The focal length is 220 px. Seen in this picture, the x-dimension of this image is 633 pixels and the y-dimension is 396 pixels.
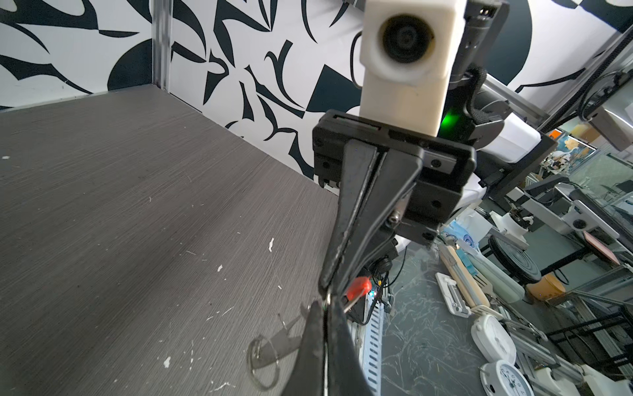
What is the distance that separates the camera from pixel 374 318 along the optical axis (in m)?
0.465

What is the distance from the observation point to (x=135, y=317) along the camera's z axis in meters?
0.304

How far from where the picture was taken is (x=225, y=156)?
61.1cm

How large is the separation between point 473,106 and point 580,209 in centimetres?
44.1

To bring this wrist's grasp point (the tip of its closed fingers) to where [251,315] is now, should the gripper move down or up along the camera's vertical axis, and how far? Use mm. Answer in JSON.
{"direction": "down", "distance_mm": 147}

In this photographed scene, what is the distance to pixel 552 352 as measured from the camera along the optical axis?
60.7 cm

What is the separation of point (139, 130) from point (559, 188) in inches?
37.63

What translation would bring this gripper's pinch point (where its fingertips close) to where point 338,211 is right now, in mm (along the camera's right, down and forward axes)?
(8, -40, 21)

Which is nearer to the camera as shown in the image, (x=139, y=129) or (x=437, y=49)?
(x=437, y=49)

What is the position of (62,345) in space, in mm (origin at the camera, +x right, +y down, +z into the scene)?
(-308, 171, 260)

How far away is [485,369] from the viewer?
0.483m

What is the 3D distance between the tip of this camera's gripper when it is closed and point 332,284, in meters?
0.013

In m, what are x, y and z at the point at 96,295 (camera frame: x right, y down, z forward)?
(-0.312, 0.135, 0.302)

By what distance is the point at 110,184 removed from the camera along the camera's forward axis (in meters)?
0.415

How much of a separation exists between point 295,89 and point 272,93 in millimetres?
78

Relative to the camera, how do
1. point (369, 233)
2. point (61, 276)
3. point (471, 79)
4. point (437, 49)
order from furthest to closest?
point (61, 276) → point (471, 79) → point (369, 233) → point (437, 49)

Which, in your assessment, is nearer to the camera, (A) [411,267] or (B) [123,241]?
(B) [123,241]

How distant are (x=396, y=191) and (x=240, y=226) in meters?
0.429

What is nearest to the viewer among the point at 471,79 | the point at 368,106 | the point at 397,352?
the point at 368,106

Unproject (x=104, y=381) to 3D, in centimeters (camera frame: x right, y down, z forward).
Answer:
(-25.4, 20.8, 25.6)

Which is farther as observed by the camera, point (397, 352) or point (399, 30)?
point (397, 352)

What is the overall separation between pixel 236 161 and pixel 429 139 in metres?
0.576

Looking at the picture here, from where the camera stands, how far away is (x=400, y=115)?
5.31 inches

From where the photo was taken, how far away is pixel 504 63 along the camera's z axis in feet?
1.705

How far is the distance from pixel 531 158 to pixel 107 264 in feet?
2.216

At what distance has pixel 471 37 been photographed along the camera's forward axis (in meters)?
0.149

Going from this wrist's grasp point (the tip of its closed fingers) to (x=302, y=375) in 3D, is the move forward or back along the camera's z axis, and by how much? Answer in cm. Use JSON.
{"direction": "back", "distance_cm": 3.1}
